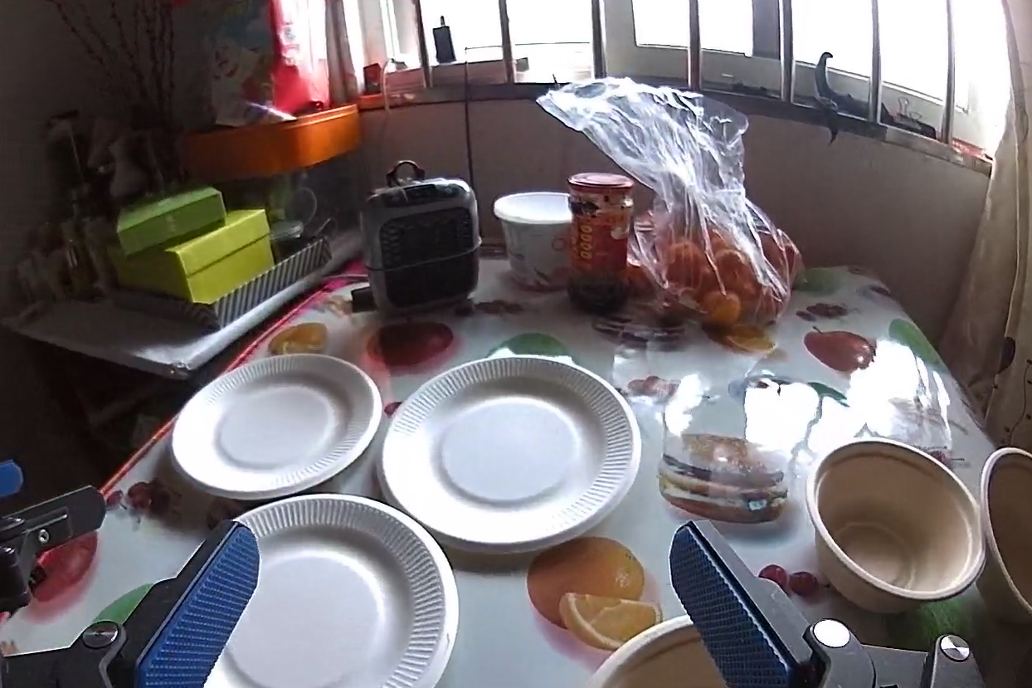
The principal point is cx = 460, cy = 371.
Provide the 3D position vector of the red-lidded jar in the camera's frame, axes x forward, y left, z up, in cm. (47.0, -13.5, 13.6)
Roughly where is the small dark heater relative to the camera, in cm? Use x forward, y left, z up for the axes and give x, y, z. (49.0, 3.8, 12.9)
